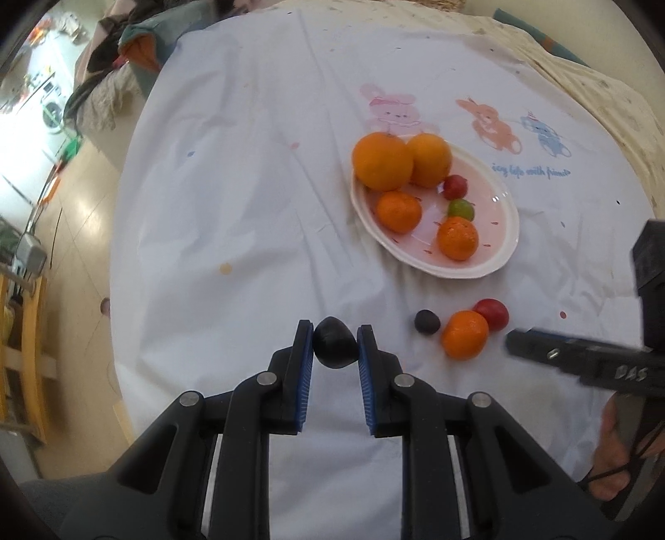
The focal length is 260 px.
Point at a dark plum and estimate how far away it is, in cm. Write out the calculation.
Position in the image: (334, 347)
Edges: (316, 356), (351, 332)
Size in the image = sqrt((351 - 316)^2 + (356 - 332)^2) = 42 px
True size: about 1.9 cm
Distance from the camera = focal length * true size / size in the image = 260 * 1.9 / 42 = 11.8 cm
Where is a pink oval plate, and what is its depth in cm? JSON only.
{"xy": [505, 207], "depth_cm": 25.0}
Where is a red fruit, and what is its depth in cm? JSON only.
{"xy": [492, 313], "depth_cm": 19.9}
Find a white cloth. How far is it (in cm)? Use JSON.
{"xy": [249, 207], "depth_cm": 23.1}
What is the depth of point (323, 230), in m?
0.237
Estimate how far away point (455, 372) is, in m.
0.195
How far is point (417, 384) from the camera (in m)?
0.075
